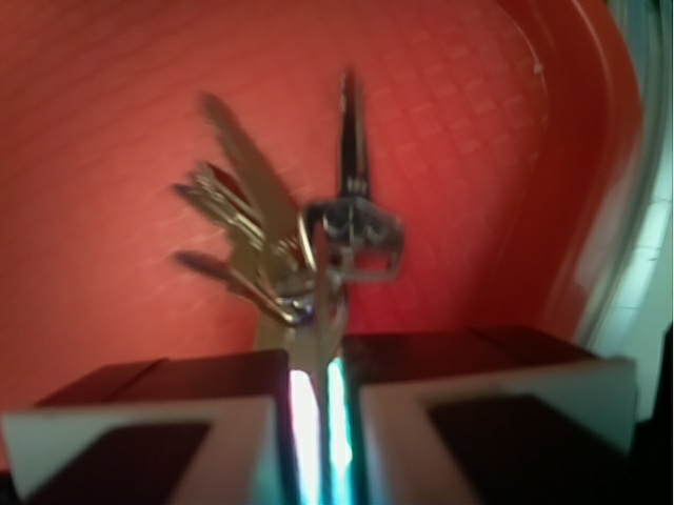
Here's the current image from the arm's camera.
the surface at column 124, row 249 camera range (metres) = 0.10
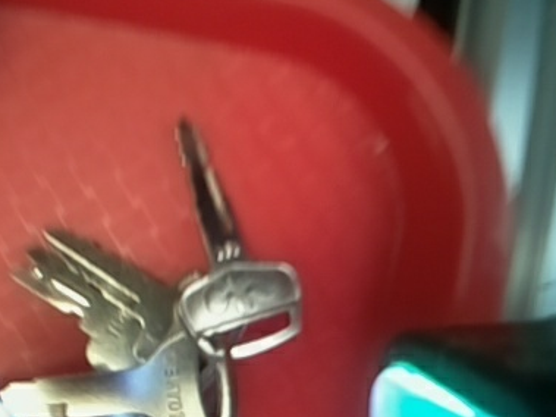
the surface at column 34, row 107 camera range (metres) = 0.11
